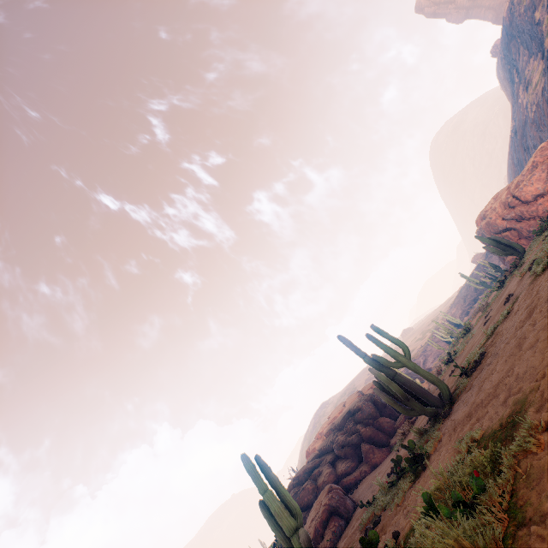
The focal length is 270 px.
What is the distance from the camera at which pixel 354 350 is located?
32.8ft

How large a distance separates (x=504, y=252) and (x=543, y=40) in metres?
45.7

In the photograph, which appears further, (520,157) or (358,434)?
(520,157)

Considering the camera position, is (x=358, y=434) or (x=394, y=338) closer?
(x=394, y=338)

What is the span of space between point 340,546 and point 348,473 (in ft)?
25.7

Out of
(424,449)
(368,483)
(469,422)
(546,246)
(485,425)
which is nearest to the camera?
(485,425)

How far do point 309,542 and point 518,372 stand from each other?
250 inches

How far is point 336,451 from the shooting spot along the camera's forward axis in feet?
60.1

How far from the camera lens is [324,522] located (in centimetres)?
1198

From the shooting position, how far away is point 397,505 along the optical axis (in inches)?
235

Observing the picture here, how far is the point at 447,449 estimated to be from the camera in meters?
5.19

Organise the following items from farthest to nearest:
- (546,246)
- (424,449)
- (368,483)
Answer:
(368,483), (546,246), (424,449)

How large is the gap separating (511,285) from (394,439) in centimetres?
1046

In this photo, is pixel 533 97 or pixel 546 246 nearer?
pixel 546 246

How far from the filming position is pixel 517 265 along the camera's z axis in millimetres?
16219

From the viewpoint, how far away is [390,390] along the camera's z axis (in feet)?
28.1

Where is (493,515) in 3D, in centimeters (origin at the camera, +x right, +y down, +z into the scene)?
(170, 188, 212)

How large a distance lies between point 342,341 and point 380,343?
1.41m

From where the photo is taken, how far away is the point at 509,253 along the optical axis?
17719 mm

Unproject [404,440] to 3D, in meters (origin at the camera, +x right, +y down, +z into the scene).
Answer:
(6.32, 8.06, 13.26)

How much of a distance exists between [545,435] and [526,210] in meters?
29.2

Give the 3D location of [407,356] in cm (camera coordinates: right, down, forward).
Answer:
(434, 270, 894)

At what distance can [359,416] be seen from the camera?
18812 mm
